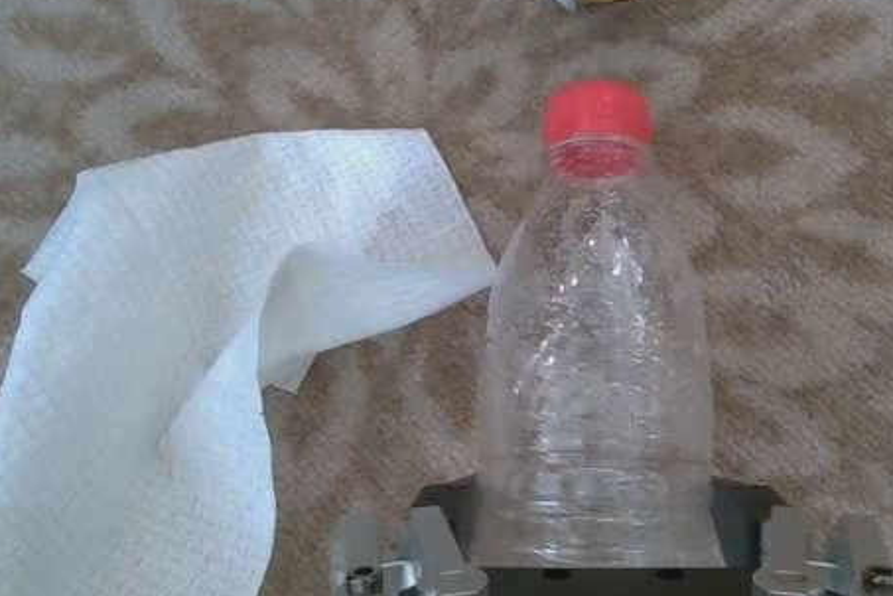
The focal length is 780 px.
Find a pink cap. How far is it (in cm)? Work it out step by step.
Pixel: (598, 105)
Endpoints: (544, 113), (649, 110)
Span in the image = √((649 - 544)² + (113 - 110)²) = 105 px
True span ≈ 3.1 cm
Distance = focal length × true span / span in the image = 780 × 3.1 / 105 = 23.0 cm
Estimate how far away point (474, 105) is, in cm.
26.3
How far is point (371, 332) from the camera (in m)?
0.242
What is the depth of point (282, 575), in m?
0.229
